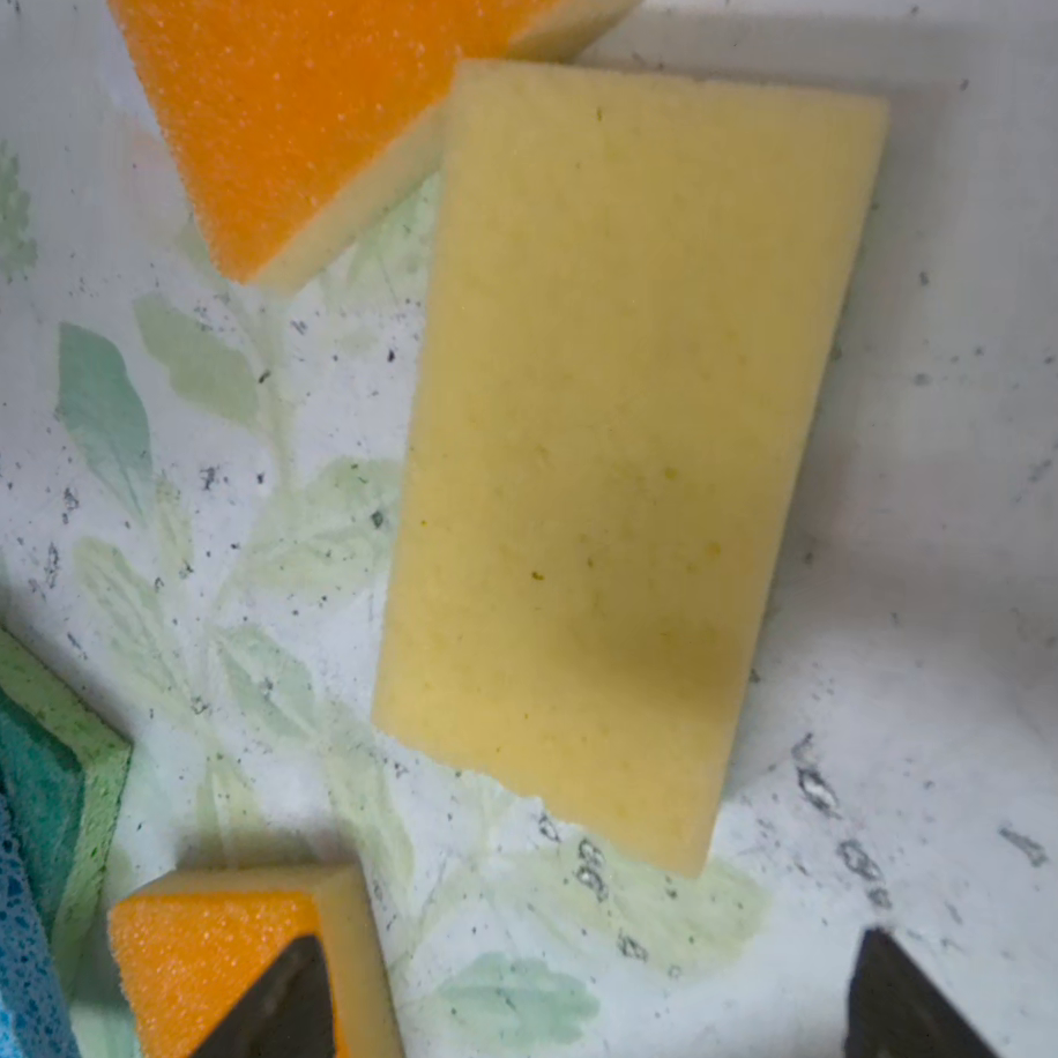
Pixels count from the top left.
Operator: wondering how long the yellow foam sponge at column 652, row 210 is
(a) 6.1 centimeters
(b) 11.4 centimeters
Robot: (b)
Operator: Which is at a greater distance from the camera, the yellow foam sponge at column 652, row 210 or the dark green sponge at column 59, row 754?
(a) the dark green sponge
(b) the yellow foam sponge
Robot: (a)
